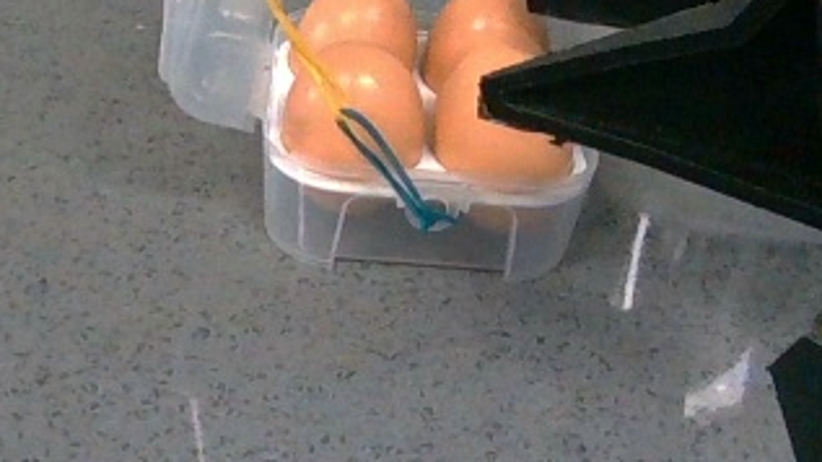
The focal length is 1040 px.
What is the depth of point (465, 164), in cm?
29.3
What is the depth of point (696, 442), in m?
0.26
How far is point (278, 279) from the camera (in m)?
0.31
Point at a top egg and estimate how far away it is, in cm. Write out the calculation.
Position in the image: (361, 9)
Endpoints: (306, 9), (417, 25)
Apparent size = sqrt((417 - 306)**2 + (25 - 9)**2) = 112 px
True size ~ 3.6 cm
Depth = focal length * true size / apparent size = 1040 * 3.6 / 112 = 33.4 cm
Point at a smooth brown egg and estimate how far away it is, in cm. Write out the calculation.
Position in the image: (488, 11)
Endpoints: (428, 48), (525, 10)
Apparent size = sqrt((525 - 428)**2 + (48 - 10)**2) = 104 px
True size ~ 3.2 cm
Depth = focal length * true size / apparent size = 1040 * 3.2 / 104 = 32.0 cm
